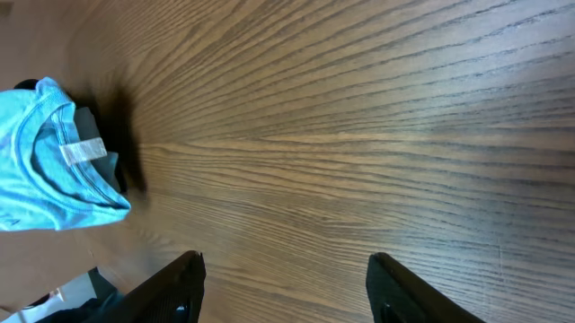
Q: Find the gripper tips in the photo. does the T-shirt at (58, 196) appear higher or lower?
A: higher
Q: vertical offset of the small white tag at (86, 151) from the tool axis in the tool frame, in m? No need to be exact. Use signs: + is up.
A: -0.08
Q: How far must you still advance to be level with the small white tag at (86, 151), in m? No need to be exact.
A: 0.29
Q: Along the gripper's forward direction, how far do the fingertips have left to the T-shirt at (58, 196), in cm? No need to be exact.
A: 25
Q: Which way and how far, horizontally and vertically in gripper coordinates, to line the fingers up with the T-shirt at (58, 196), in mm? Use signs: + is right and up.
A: -300, -131
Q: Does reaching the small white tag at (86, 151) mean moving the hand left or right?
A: left
